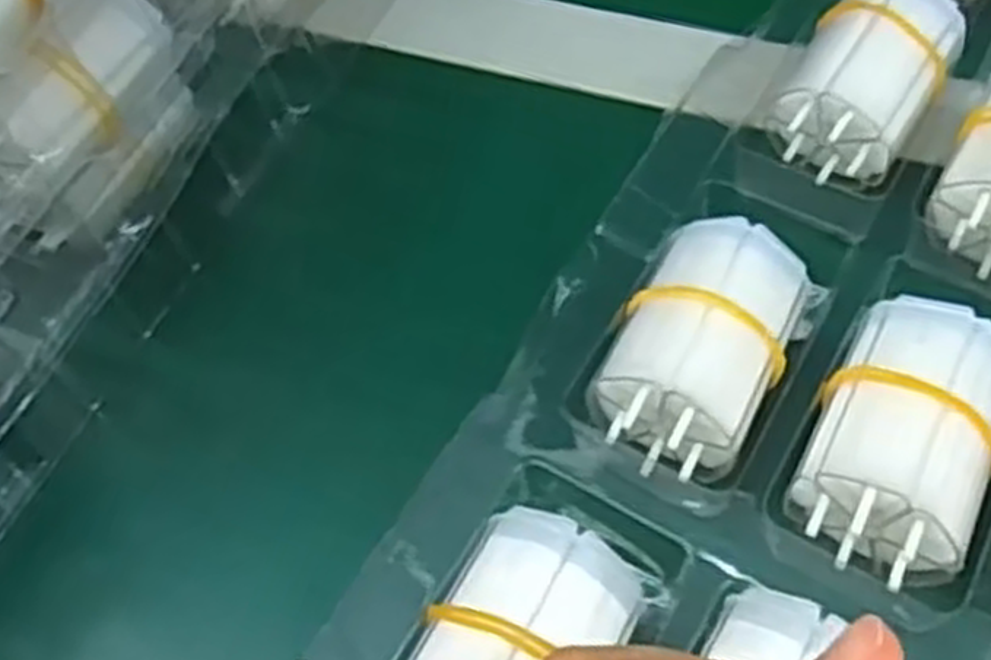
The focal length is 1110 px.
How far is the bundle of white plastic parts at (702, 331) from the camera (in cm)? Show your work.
Endpoints: (775, 234), (642, 473)
Real size: about 6.8 cm
Size in the image = sqrt((775 - 642)^2 + (473 - 234)^2) = 274 px
Distance from the camera = focal length * real size / size in the image = 1110 * 6.8 / 274 = 27.5 cm
